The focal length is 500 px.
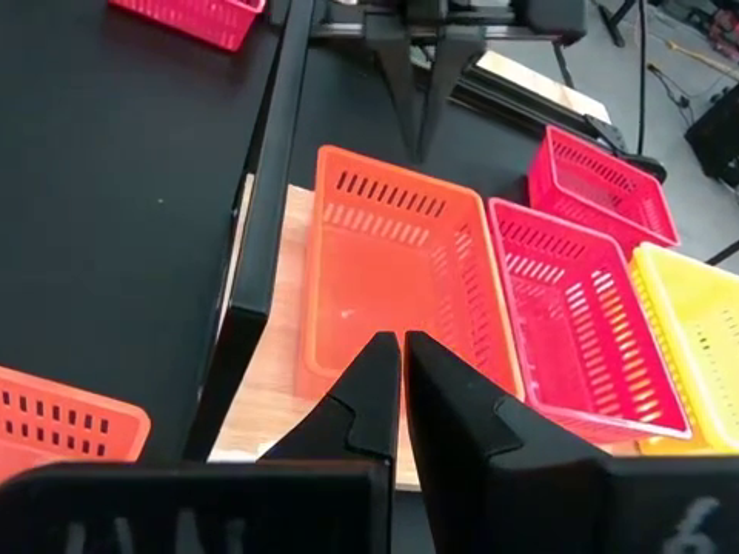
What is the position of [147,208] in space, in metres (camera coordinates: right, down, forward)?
(-0.159, -0.049, 0.353)

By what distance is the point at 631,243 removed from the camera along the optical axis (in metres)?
0.51

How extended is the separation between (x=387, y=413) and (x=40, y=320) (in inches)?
11.11

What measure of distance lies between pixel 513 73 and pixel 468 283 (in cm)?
55.1

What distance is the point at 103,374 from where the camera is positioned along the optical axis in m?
0.28

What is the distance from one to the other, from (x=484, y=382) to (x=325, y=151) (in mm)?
246

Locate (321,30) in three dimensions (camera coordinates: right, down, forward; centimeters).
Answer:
(-3.0, -15.4, 30.9)

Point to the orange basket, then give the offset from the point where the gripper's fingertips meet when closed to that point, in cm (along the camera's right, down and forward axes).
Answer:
(390,277), offset (0.5, -1.8, 23.4)

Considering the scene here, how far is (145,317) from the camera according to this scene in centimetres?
30.4

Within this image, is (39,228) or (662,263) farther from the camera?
(662,263)

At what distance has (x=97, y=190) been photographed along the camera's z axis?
1.133ft

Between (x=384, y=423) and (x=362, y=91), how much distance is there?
1.784 feet

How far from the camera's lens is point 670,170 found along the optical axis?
309.6 cm

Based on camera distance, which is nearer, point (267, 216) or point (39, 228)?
point (267, 216)

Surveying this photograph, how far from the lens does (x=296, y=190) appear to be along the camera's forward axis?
35.9cm

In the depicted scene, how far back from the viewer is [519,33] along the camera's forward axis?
0.972 feet

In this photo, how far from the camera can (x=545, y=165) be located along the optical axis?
1.758 ft

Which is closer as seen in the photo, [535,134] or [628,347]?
[628,347]
